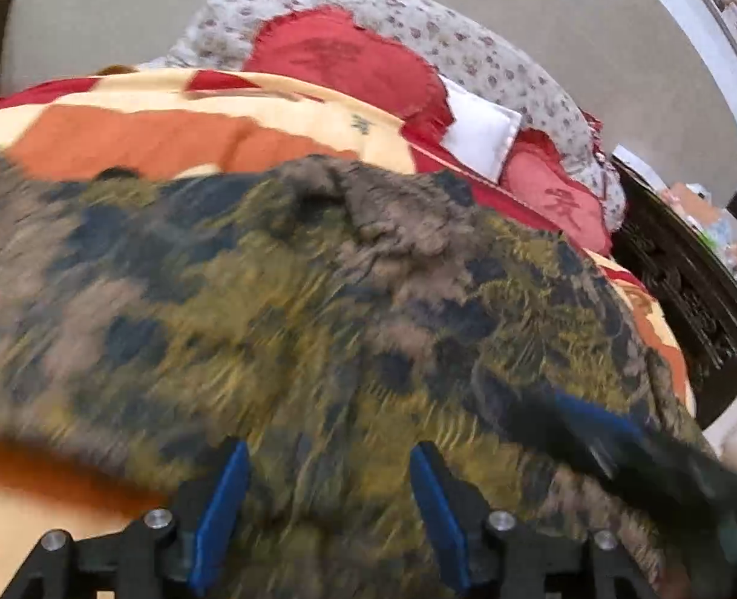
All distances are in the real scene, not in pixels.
Between the spot at [175, 121] and the spot at [242, 525], the distance is 25.5 cm.
Between the spot at [150, 485] and the spot at [363, 207], the distance is 17.9 cm.
Between the spot at [63, 460] and the spot at [284, 49], the distance is 75.0 cm.
Comparing the spot at [150, 485] and the spot at [231, 112], the more distant object is the spot at [231, 112].
Looking through the camera, the spot at [242, 525] is about 9.7 cm away.
The distance between the camera and the spot at [63, 460] comes out to 8.2 cm.
The spot at [175, 121] lies at roughly 21.8 cm from the camera.
